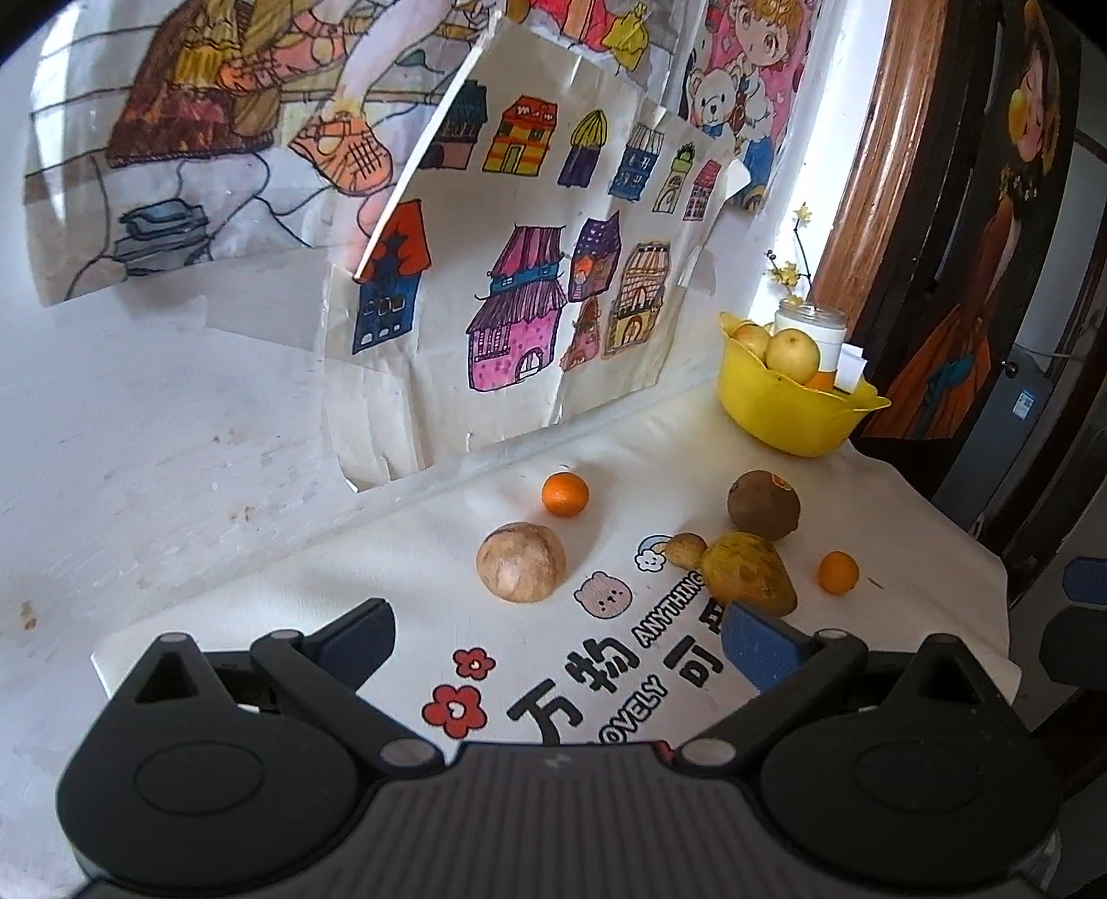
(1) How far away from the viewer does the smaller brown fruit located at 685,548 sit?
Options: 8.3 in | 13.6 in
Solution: 13.6 in
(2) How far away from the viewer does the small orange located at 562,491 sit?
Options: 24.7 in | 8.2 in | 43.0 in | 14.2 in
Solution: 14.2 in
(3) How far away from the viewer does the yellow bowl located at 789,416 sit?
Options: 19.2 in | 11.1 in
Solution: 19.2 in
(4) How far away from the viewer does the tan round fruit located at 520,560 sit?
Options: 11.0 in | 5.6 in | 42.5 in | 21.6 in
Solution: 11.0 in
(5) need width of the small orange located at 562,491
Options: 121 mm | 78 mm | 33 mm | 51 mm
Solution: 33 mm
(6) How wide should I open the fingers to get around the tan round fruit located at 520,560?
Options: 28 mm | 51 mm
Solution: 51 mm
